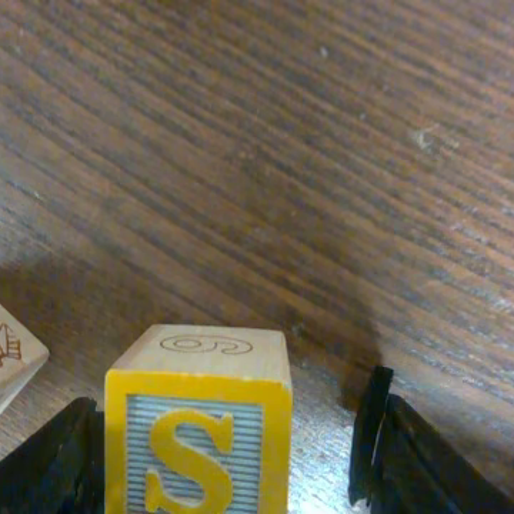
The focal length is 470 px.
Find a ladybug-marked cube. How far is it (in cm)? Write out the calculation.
Position in the image: (197, 406)
Edges: (106, 419), (290, 419)
Apparent size = 290 - 106 = 184 px
Physical size ~ 3.1 cm
Distance from the camera = focal length * physical size / apparent size = 470 * 3.1 / 184 = 7.9 cm
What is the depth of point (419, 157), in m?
0.10
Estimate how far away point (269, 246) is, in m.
0.10
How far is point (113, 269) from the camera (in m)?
0.11
